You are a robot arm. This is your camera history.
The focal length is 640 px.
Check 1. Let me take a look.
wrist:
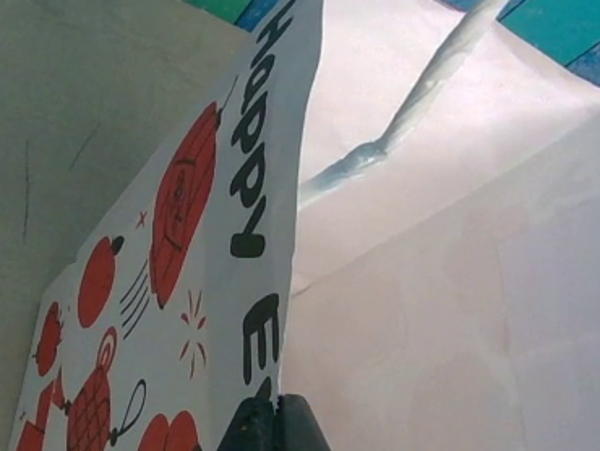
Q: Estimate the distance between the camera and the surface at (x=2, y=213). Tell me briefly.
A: I'd estimate 342 mm.
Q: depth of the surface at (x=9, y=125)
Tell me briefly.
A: The surface at (x=9, y=125) sits about 364 mm away.
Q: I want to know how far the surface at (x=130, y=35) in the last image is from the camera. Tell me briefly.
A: Depth: 447 mm.
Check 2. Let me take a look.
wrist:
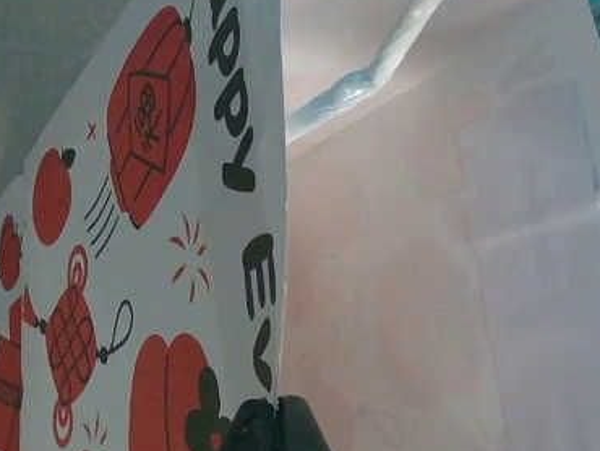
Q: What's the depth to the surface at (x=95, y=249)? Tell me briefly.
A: I'd say 187 mm.
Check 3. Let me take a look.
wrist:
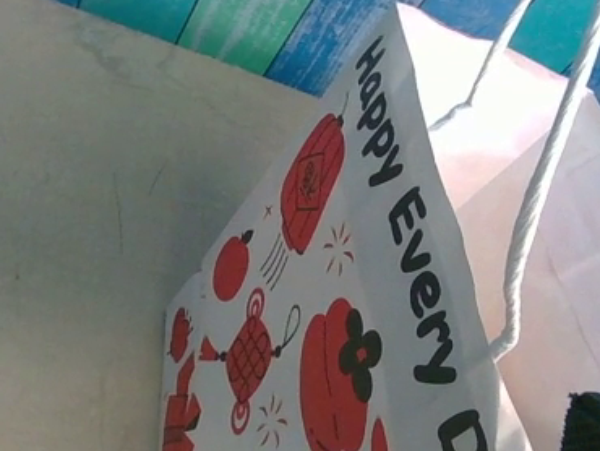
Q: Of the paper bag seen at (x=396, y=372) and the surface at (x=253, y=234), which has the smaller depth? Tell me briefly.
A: Pretty sure it's the paper bag seen at (x=396, y=372).
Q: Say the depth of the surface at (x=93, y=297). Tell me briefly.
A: 401 mm, roughly.
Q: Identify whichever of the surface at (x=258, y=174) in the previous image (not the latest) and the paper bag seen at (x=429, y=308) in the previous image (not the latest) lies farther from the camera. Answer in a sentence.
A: It would be the paper bag seen at (x=429, y=308) in the previous image (not the latest).
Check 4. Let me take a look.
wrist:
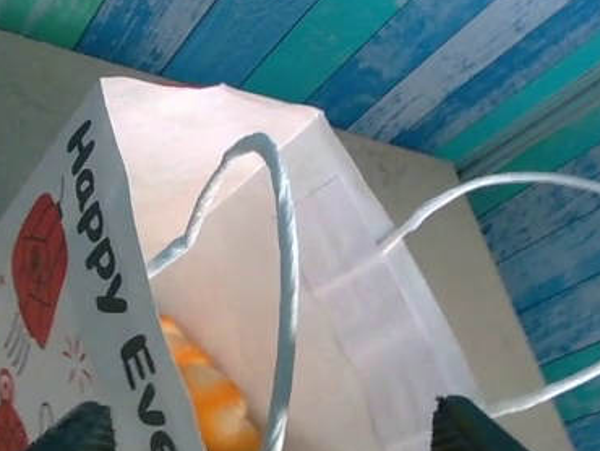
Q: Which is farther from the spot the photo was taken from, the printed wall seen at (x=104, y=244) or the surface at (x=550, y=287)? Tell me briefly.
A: Probably the surface at (x=550, y=287).
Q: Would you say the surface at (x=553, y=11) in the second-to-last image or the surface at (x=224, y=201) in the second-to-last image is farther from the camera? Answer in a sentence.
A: The surface at (x=553, y=11) in the second-to-last image is the more distant one.
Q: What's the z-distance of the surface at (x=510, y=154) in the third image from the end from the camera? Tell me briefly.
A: Estimated at 196 mm.
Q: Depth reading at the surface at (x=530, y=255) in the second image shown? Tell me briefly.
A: About 190 mm from the camera.
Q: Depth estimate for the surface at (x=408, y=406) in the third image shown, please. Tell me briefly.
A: Close to 185 mm.
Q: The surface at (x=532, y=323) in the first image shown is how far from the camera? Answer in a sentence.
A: The surface at (x=532, y=323) in the first image shown sits about 204 mm away.
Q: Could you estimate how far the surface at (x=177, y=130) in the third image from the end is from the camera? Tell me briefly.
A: It's roughly 149 mm from the lens.
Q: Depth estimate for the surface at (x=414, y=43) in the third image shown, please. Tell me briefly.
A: Estimated at 253 mm.
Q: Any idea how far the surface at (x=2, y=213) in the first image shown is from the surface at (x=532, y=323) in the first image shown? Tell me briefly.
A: Around 278 mm.
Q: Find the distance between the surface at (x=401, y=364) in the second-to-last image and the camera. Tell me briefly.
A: Its depth is about 191 mm.
